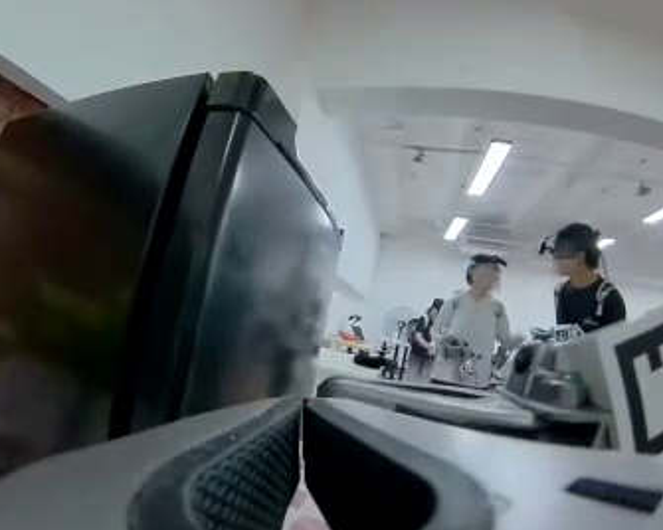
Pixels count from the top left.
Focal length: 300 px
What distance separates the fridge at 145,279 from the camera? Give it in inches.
5.7 in
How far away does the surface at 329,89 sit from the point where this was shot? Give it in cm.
137.6 cm
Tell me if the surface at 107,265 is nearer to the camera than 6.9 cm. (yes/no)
no
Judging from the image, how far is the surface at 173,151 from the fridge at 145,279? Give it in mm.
78 mm
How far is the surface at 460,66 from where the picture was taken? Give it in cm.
122.2 cm
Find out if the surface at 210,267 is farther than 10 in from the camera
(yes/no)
no
